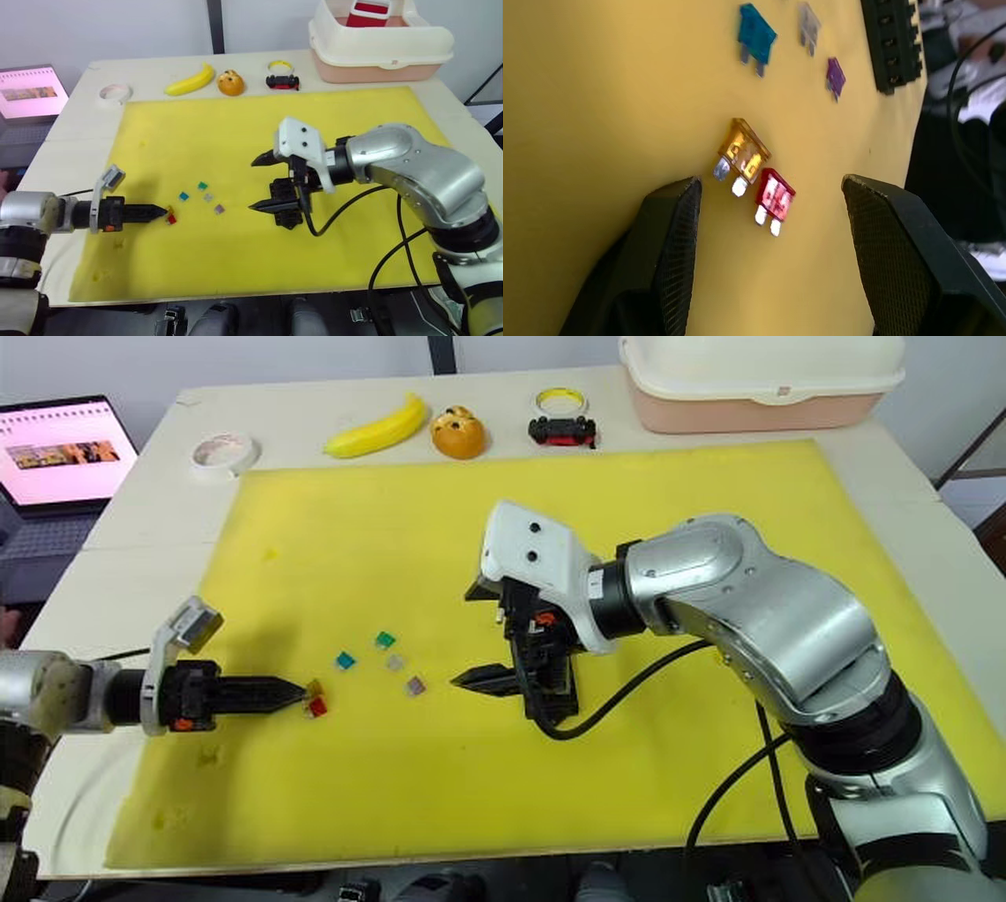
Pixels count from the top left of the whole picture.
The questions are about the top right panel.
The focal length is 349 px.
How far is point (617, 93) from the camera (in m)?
0.077
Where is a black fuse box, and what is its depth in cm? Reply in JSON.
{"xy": [888, 21], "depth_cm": 25.2}
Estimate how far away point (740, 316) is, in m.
0.103
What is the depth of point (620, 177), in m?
0.075
